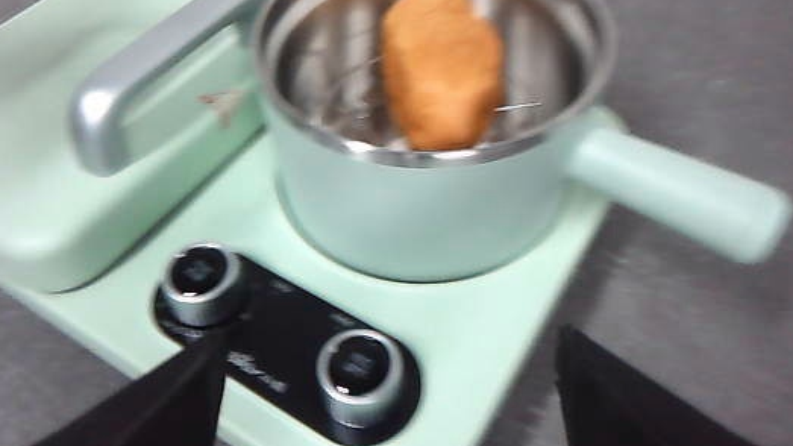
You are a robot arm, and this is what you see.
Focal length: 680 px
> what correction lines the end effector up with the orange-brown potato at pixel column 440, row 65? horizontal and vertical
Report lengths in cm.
Roughly 2.2cm to the right and 1.5cm up.
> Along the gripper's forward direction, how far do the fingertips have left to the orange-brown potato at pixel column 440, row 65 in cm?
Around 18.9cm forward.
